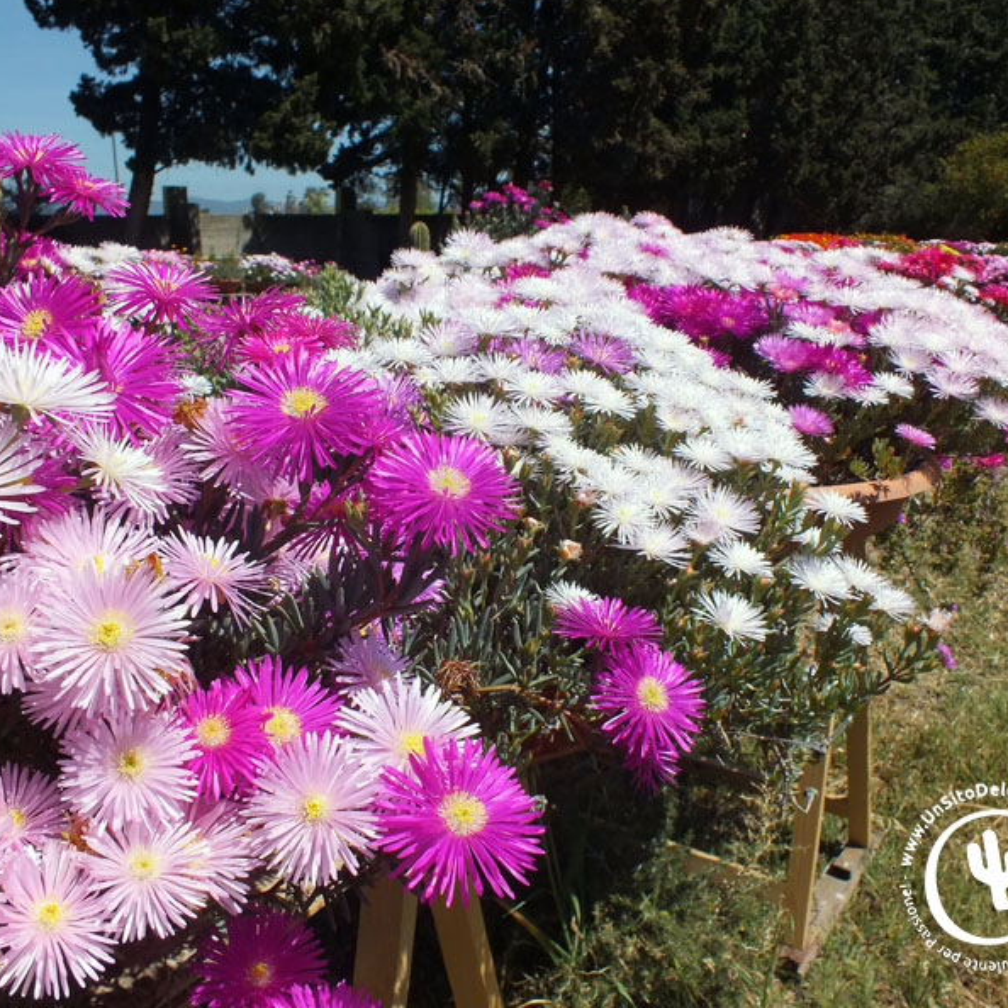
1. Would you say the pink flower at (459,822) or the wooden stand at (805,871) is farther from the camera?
That's the wooden stand.
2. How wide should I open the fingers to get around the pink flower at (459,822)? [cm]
5 cm or so.
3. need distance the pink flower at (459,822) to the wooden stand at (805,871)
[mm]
Around 542 mm, point to point.
